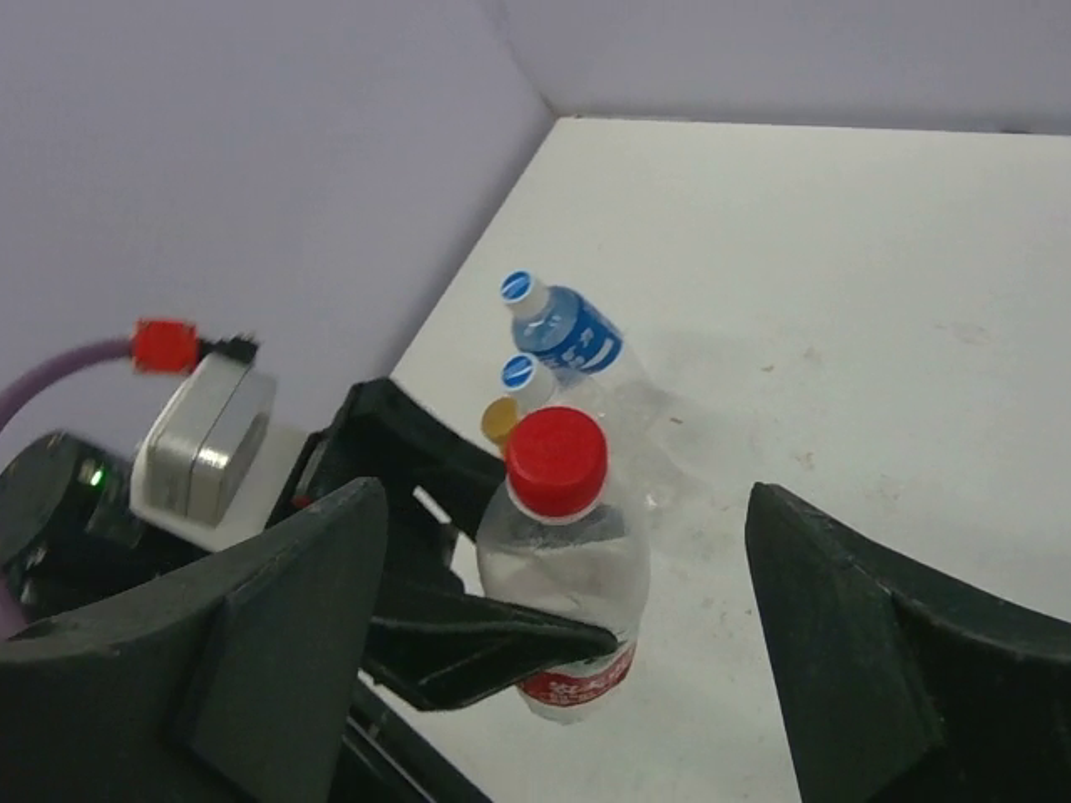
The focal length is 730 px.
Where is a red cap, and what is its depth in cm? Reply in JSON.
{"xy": [556, 447], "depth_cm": 22.3}
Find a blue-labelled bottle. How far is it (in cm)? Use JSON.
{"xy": [561, 330], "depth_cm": 54.6}
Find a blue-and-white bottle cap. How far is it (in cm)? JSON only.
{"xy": [527, 380], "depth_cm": 47.7}
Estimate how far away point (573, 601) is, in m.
0.262
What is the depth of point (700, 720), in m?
0.523
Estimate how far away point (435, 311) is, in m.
0.910
